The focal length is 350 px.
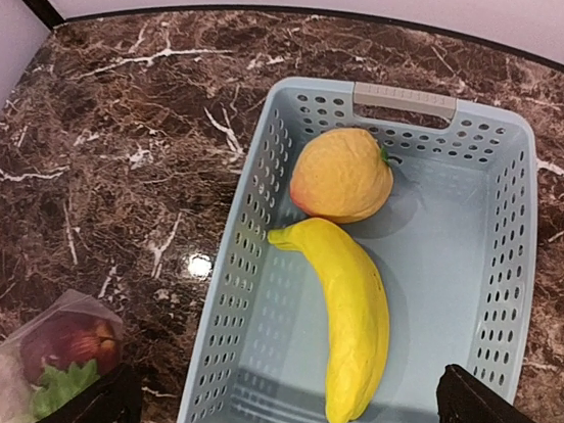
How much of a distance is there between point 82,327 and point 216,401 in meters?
0.12

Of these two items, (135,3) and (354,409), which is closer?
(354,409)

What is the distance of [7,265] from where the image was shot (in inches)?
14.63

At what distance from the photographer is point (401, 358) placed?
0.26 metres

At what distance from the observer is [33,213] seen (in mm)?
387

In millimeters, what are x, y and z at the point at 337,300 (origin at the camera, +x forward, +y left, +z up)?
(219, -36, -58)

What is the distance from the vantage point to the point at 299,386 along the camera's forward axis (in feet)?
0.87

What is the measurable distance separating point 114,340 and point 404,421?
24.0cm

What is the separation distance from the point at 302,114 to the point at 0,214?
45.8 centimetres

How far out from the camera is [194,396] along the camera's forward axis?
20.8 centimetres

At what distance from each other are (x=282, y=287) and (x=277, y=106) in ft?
0.50

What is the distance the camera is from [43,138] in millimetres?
428

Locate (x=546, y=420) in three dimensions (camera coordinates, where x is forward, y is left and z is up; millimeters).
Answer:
(211, -236, -188)

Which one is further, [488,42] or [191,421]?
[488,42]

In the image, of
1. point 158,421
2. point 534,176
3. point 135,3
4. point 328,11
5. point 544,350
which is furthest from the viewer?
point 135,3

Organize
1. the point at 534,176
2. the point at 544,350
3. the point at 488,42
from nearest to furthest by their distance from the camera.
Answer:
the point at 534,176 < the point at 544,350 < the point at 488,42

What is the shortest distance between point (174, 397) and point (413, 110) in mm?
323

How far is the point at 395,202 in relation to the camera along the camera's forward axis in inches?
11.77

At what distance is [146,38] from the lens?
446 millimetres

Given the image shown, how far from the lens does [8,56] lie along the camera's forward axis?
0.50 meters

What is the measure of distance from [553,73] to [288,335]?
42.4 cm

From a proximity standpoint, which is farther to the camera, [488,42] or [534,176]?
[488,42]

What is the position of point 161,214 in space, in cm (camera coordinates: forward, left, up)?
(34.5, 12.3, -0.3)
